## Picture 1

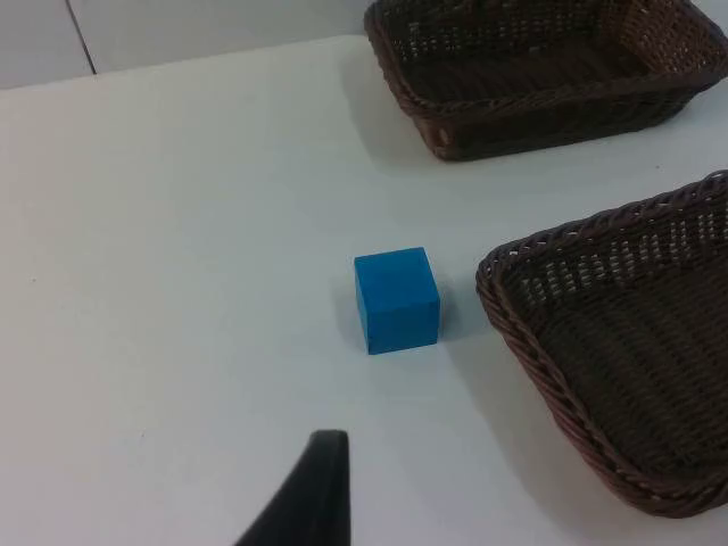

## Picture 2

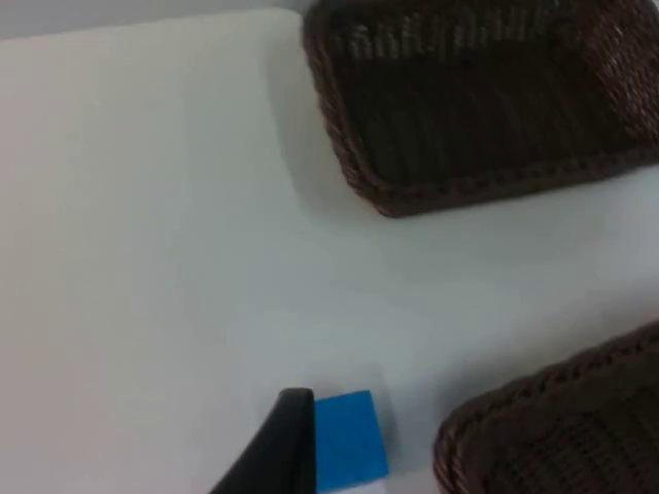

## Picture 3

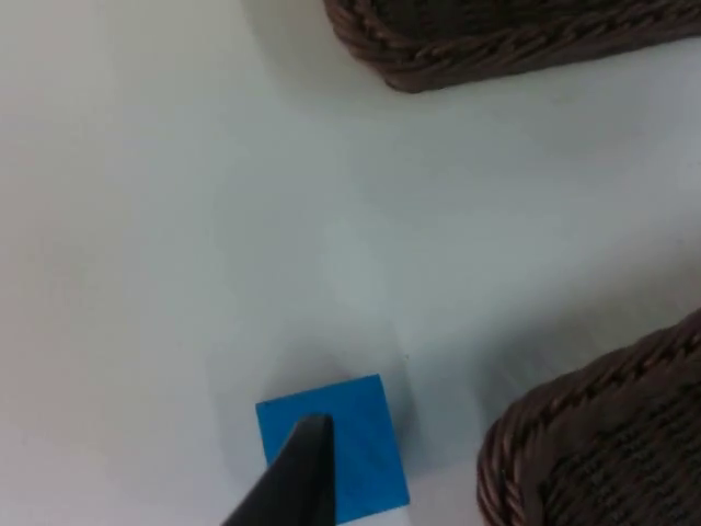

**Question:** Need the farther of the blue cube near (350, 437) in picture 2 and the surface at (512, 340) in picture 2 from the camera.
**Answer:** The surface at (512, 340) in picture 2.

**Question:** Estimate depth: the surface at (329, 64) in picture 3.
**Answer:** 0.342 metres.

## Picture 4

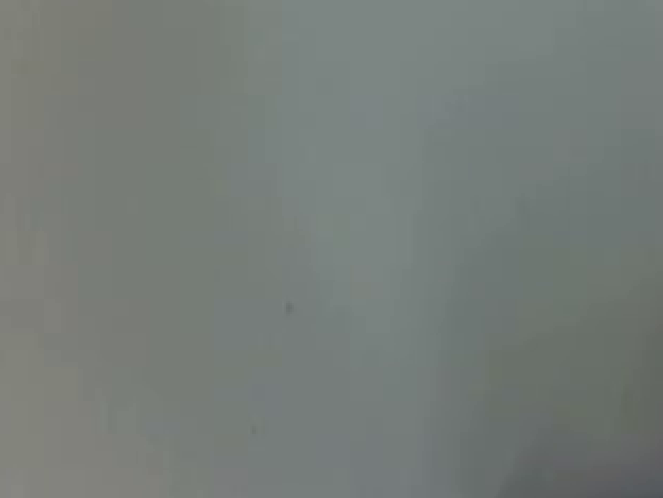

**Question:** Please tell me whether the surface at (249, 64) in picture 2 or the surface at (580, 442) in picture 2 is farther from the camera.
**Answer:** The surface at (249, 64) in picture 2.

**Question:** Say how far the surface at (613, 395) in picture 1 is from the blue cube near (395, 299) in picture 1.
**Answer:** 0.149 metres.

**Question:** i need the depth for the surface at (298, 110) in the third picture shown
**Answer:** 0.334 metres.

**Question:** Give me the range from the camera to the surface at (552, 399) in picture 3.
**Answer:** 0.264 metres.

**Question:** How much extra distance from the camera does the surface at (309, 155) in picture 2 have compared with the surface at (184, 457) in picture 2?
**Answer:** 0.111 metres.

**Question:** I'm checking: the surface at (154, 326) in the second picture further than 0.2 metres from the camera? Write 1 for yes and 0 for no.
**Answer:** 1

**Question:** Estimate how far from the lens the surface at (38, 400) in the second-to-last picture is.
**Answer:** 0.287 metres.

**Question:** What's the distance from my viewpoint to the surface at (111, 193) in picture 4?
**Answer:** 0.195 metres.

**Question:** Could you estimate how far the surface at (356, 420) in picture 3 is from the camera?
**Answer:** 0.255 metres.

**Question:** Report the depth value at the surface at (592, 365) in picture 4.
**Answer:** 0.193 metres.

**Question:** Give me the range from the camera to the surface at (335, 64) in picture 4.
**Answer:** 0.198 metres.

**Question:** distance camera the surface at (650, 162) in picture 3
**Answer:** 0.354 metres.

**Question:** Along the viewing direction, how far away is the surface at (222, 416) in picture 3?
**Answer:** 0.295 metres.

